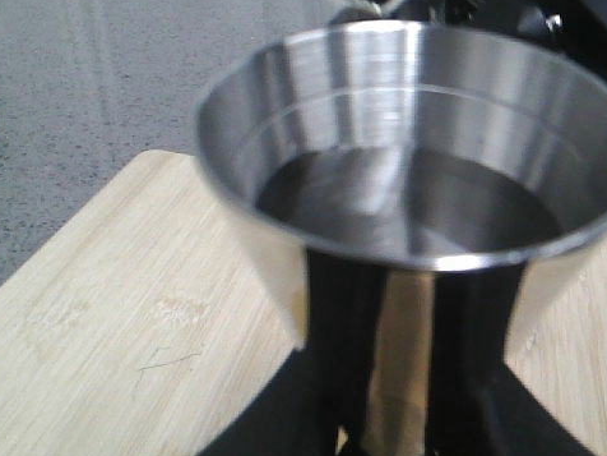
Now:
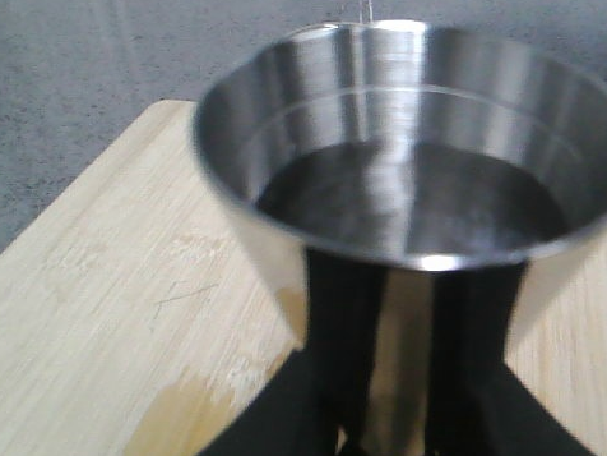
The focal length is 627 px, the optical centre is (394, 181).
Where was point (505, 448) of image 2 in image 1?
on the gripper
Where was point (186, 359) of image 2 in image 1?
[167, 432]
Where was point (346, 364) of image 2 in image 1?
on the gripper
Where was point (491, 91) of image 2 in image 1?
moved
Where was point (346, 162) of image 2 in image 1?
moved
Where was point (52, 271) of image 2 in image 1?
[34, 328]
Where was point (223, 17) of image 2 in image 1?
[212, 61]
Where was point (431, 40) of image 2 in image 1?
moved
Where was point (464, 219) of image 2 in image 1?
moved
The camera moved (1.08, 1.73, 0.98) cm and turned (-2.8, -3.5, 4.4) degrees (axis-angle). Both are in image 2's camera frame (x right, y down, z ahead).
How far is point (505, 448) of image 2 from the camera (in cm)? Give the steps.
Same point in image 1: it moves with the camera, so can't triangulate
Estimated depth ≈ 7.3 cm
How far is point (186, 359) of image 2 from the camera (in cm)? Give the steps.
Same point in image 1: (167, 432)
Lens distortion: small
Without the rotation = (167, 432) rotated by (2.8, 3.5, -4.4) degrees = (231, 407)
Parallax in y = 407 - 359 = 48 px
Pixels from centre = 407 - 181 = 226 px
Depth = (focal length * move down - pixels from centre * move ahead) / parallax = (627 * 1.73 - 226 * 0.98) / 48 = (1084.71 - 221.48) / 48 = 863.23 / 48 = 18.0 cm
